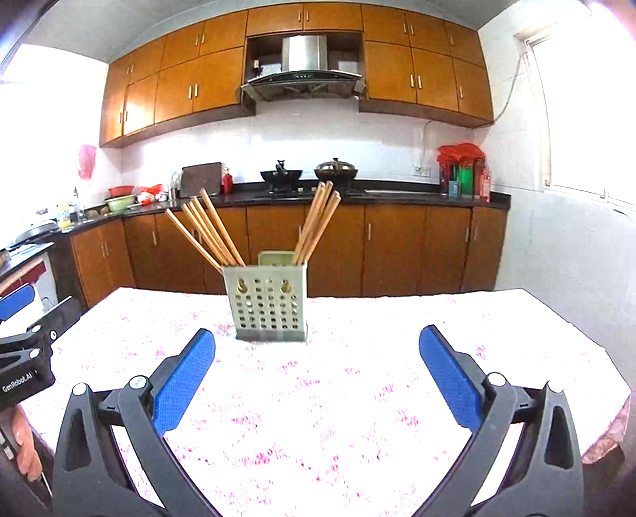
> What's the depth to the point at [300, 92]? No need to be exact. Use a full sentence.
Relative to the camera, the point at [300, 92] sits at a depth of 5 feet.
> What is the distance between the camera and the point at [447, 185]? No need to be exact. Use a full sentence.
The distance between the lens and the point at [447, 185] is 6 feet.
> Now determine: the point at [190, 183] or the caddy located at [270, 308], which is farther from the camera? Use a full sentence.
Seen from the camera, of the point at [190, 183] and the caddy located at [270, 308] the further one is the point at [190, 183].
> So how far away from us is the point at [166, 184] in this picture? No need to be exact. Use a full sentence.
The point at [166, 184] has a depth from the camera of 6 feet.
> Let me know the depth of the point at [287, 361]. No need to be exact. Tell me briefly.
The depth of the point at [287, 361] is 1 foot.
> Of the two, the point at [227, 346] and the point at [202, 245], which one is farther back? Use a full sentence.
Measured from the camera, the farther of the point at [227, 346] and the point at [202, 245] is the point at [202, 245].
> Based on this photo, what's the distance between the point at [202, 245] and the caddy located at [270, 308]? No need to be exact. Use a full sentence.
From the point at [202, 245] to the caddy located at [270, 308] it is 5 feet.
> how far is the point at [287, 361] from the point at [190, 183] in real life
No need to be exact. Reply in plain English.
Straight-line distance, the point at [190, 183] to the point at [287, 361]: 7 feet.
